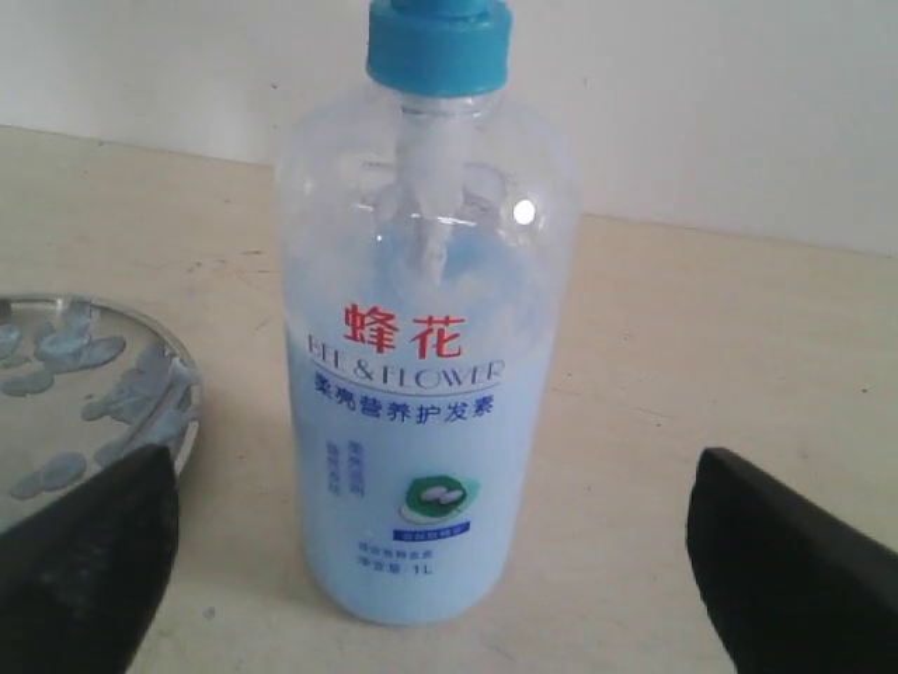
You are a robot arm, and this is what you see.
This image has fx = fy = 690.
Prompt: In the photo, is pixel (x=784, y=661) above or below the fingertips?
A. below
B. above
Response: A. below

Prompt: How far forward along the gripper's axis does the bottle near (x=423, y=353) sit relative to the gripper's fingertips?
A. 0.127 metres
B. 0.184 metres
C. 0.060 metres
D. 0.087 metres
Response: C. 0.060 metres

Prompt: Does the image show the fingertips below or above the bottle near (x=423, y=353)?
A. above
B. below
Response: B. below

